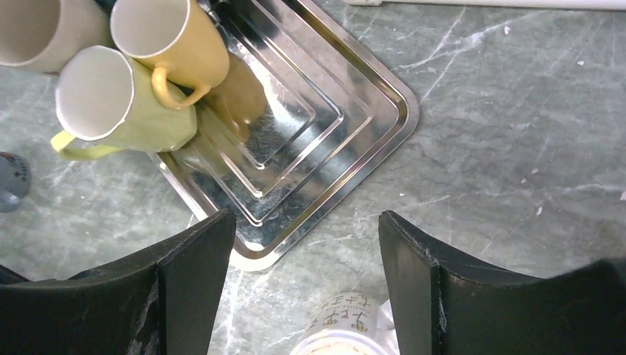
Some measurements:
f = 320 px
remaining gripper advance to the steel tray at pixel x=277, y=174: 147 mm
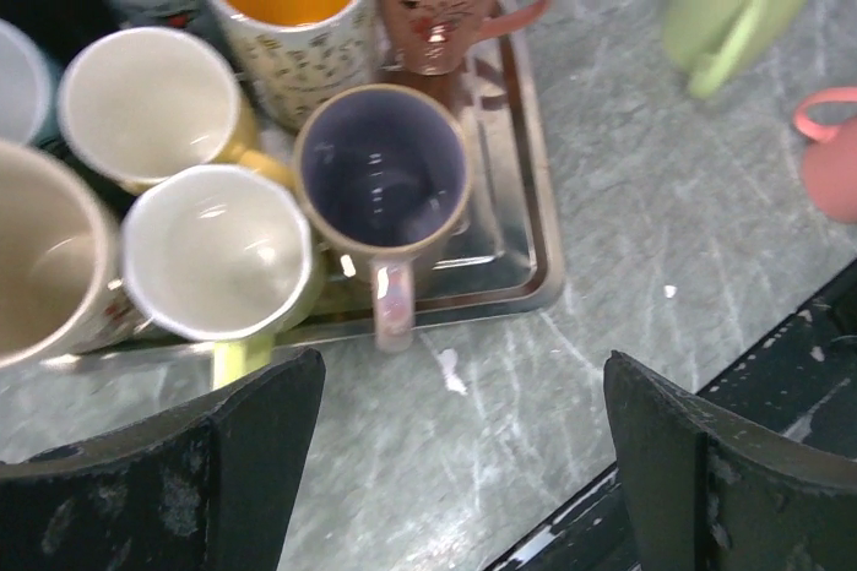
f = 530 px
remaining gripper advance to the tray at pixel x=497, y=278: 169 mm
